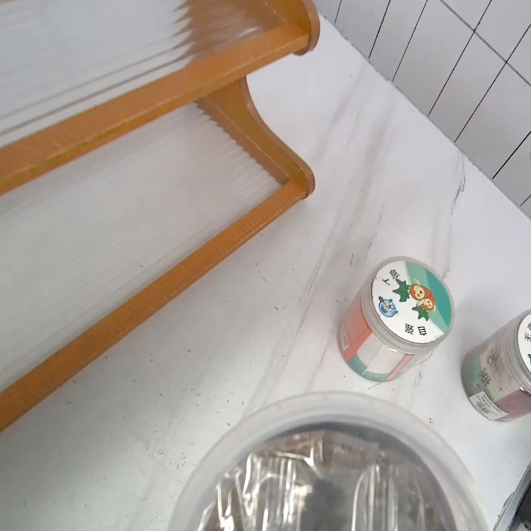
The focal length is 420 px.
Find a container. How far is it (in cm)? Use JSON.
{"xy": [396, 322], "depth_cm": 34.0}
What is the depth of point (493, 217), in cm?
55.6
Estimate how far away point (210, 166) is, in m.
0.442
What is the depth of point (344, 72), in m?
0.570
